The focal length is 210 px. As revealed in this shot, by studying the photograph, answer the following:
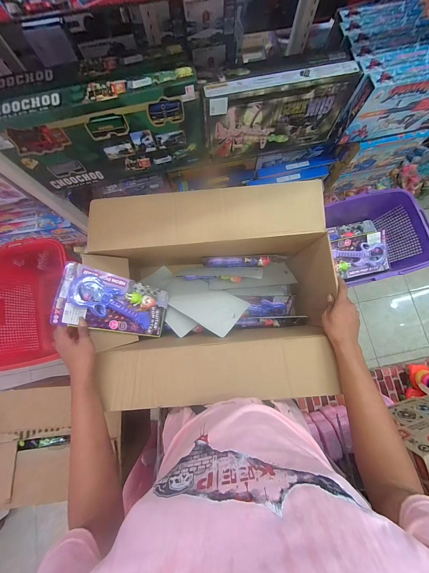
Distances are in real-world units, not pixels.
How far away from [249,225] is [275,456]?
1.591 ft

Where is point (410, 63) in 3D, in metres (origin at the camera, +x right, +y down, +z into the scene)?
(0.540, -0.614, 0.579)

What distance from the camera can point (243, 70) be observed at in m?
0.568

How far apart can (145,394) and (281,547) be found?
0.377 meters

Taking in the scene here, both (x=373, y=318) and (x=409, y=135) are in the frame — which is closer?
(x=409, y=135)

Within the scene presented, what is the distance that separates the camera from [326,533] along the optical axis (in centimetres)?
18.8

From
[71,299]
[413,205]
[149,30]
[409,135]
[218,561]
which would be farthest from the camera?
[409,135]

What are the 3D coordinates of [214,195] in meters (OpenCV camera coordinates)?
(0.000, -0.235, 0.546)

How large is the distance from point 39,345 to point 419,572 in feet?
3.553

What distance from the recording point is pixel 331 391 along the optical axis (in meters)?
0.465

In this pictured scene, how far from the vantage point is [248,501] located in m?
0.223

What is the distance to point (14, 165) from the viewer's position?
1.952 feet

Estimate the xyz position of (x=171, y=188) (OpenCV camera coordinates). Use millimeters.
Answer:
(-187, -425, 907)

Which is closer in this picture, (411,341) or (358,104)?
(358,104)

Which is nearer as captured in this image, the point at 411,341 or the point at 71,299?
the point at 71,299

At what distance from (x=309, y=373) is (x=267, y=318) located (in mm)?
281

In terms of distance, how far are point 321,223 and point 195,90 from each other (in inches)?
18.13

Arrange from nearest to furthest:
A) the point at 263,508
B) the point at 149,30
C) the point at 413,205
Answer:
the point at 263,508 < the point at 149,30 < the point at 413,205

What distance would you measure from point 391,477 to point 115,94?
93.9 centimetres

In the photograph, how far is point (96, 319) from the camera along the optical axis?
0.555 metres

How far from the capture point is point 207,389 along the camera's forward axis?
496 mm

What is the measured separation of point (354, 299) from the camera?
1468 millimetres

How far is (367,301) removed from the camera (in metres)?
1.467
